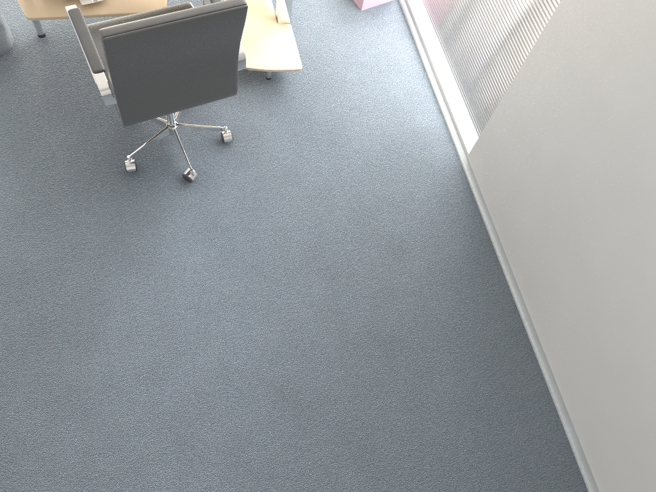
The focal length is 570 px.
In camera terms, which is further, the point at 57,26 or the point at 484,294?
the point at 57,26

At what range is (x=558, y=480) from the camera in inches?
93.4

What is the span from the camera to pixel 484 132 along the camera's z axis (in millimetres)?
2827

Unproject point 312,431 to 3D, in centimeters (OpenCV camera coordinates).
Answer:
(-6, 76, 233)

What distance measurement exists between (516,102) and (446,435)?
1480mm

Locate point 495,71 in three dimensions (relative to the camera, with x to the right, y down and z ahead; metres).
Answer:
(0.82, -0.85, 2.78)

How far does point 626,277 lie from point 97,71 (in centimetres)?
206

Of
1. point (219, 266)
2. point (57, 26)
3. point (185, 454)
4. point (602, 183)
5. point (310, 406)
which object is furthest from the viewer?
point (57, 26)

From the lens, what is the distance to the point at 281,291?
102 inches

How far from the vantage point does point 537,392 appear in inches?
99.7

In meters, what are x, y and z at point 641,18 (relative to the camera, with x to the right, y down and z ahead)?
(0.99, -0.72, 1.80)

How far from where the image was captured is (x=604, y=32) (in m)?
1.96

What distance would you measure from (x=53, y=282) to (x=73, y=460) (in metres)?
0.76

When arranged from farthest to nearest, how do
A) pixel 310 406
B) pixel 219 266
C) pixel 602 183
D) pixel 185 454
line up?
1. pixel 219 266
2. pixel 310 406
3. pixel 185 454
4. pixel 602 183

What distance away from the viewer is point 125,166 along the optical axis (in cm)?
270

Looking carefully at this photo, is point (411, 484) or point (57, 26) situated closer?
point (411, 484)

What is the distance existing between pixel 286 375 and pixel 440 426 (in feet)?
2.26

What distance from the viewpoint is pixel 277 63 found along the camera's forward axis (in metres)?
3.01

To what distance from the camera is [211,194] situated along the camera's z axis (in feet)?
9.05

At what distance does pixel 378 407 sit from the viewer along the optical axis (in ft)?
7.90

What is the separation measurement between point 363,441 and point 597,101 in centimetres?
158

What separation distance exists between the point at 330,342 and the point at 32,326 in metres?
1.25

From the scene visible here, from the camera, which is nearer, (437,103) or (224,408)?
(224,408)
